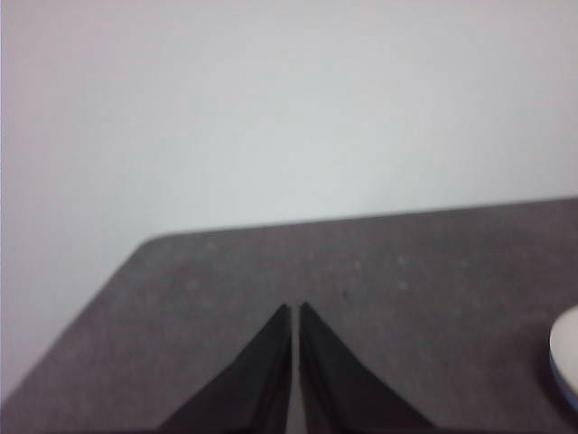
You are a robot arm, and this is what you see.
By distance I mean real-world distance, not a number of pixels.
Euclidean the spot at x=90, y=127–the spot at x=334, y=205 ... 44.1 cm
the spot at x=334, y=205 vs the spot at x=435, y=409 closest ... the spot at x=435, y=409
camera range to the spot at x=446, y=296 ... 49.9 cm
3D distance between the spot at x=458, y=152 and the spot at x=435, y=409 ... 50.5 cm
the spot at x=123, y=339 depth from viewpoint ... 47.1 cm
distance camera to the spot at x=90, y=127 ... 69.6 cm
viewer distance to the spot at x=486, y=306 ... 47.3 cm
